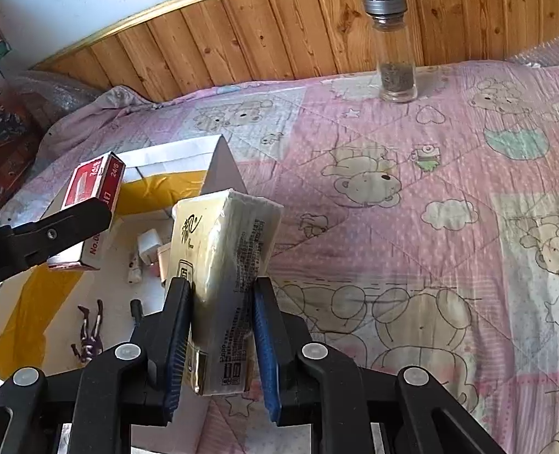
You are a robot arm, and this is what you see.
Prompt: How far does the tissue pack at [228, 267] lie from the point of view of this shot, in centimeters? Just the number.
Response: 11

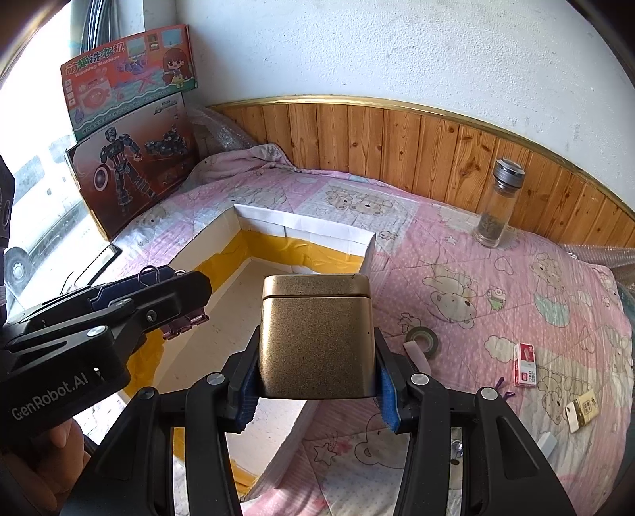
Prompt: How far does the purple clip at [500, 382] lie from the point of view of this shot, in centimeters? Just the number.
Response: 23

